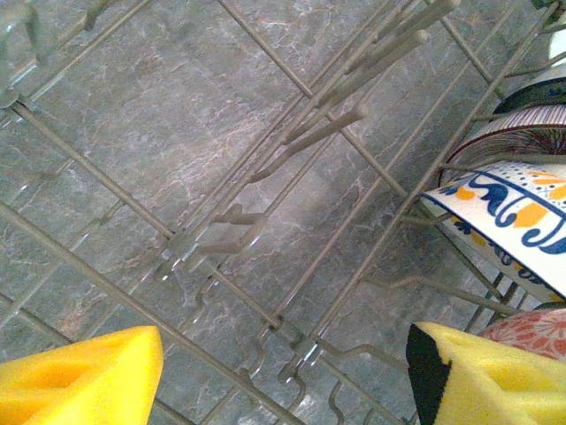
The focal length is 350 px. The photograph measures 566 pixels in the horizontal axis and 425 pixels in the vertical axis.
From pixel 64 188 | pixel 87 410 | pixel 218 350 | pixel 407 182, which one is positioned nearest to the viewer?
pixel 87 410

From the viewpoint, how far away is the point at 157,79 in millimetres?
205

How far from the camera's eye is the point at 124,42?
200 mm

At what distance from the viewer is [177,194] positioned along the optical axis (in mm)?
206

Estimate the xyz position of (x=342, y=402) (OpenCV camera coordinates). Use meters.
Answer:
(0.044, 0.129, 0.236)

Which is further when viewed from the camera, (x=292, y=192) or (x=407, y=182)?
(x=407, y=182)

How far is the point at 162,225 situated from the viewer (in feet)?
0.67

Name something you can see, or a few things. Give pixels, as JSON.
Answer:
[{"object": "blue-and-orange patterned bowl", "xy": [517, 213]}]

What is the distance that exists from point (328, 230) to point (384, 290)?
0.06 m

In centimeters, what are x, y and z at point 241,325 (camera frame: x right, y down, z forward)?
(-2.3, 7.0, 21.6)

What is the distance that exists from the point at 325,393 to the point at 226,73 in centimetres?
21.8

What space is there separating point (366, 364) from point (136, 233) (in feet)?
0.58

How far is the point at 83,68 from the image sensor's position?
19.3 centimetres

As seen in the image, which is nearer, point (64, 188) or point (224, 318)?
point (64, 188)

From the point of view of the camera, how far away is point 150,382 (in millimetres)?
88

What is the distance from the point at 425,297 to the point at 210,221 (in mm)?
169

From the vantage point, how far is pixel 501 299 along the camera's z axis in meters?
0.28

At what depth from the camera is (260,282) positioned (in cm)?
22.1
